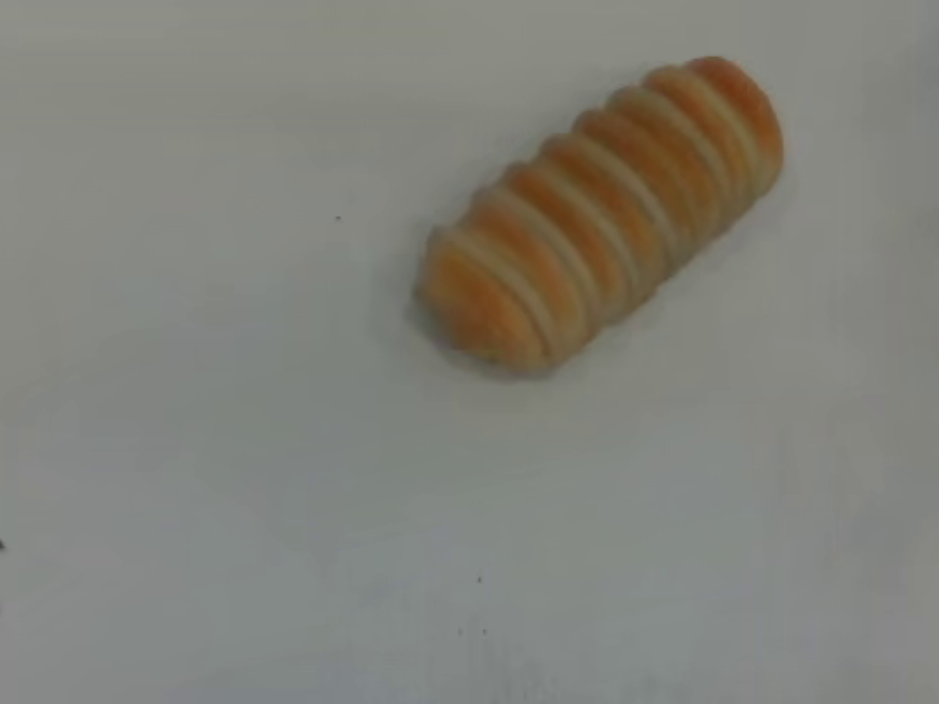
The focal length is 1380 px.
Prompt: Would the bread at pixel (583, 226) go between two walls 0.03 metres apart?
Response: no

Prompt: At what distance from the camera does the bread at pixel (583, 226) appear?
Response: approx. 0.457 metres

Prompt: Give me the longest visible dimension of the bread at pixel (583, 226).
Response: approx. 0.142 metres

